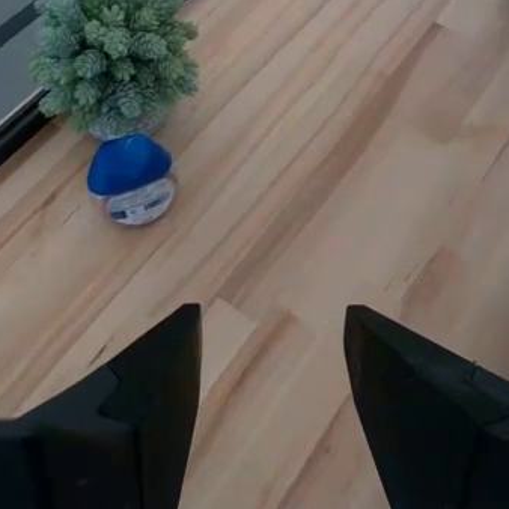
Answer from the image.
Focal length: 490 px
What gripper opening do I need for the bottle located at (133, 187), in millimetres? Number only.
66
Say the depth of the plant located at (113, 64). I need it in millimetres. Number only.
389
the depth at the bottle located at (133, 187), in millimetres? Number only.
390
